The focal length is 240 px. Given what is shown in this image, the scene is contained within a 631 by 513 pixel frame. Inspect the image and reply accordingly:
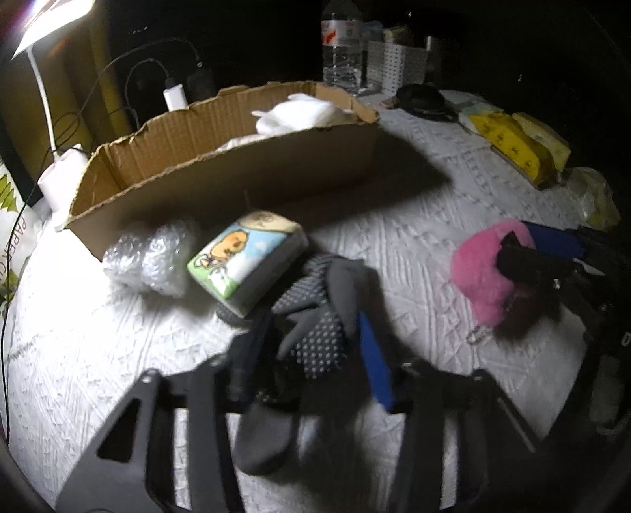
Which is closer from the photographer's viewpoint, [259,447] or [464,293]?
[259,447]

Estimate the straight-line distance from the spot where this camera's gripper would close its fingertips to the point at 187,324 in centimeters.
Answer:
8.1

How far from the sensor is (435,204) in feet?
0.643

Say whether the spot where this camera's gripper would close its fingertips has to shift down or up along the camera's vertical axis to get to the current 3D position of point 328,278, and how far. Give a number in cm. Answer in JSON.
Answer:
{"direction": "up", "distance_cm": 2.2}

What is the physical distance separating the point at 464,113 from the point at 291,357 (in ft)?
1.488

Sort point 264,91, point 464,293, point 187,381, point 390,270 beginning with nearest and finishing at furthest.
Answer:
1. point 187,381
2. point 464,293
3. point 390,270
4. point 264,91

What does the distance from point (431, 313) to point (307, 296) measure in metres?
0.081

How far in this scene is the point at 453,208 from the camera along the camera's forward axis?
0.193 meters

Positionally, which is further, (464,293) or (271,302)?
(271,302)

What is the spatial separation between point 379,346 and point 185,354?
0.112 metres

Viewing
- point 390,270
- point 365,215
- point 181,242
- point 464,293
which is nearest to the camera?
point 464,293

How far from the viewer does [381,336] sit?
0.089 m

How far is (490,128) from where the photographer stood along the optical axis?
0.248m

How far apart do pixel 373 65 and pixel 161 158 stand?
1.382ft

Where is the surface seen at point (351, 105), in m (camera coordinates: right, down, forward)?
(0.035, -0.137, 0.190)

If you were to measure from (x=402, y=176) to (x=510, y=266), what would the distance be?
0.152 metres

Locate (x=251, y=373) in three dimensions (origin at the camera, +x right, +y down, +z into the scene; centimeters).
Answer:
(-2.1, 4.0, 7.2)

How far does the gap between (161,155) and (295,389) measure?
0.256 meters

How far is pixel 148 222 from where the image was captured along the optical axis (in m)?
0.141

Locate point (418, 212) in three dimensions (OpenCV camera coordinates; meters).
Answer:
(0.089, -0.035, 0.189)

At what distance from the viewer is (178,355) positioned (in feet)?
0.399

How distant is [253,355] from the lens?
8.0 cm

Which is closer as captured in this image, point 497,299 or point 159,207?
point 497,299

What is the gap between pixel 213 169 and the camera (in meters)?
0.135

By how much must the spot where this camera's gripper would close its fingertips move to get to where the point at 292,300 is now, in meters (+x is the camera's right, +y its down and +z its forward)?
(-0.011, -0.011, -0.007)

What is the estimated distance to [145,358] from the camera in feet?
0.385

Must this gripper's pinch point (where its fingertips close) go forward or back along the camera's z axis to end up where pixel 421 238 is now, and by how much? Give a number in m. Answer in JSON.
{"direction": "forward", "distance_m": 0.042}
